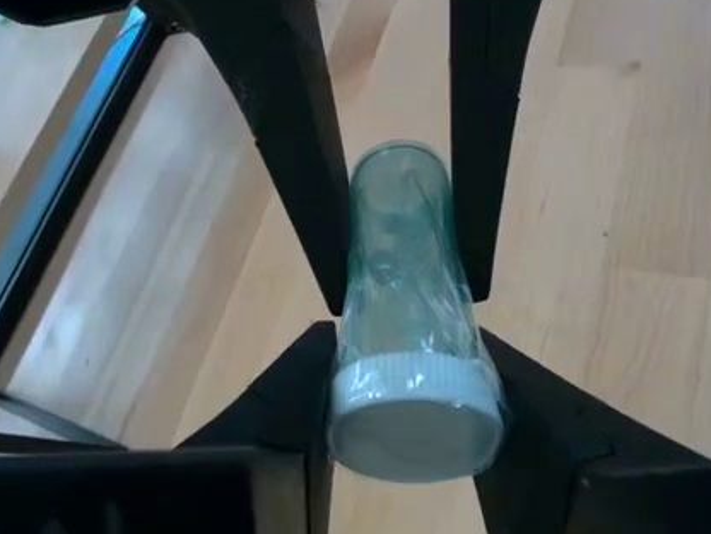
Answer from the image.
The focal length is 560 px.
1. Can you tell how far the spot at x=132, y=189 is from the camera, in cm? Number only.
50.8
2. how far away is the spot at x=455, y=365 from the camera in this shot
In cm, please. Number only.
7.8
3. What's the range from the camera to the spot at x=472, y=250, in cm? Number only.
9.9
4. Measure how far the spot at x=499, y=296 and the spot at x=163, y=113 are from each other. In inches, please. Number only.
15.6
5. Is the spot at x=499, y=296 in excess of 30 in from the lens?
No
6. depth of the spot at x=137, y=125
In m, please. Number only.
0.552
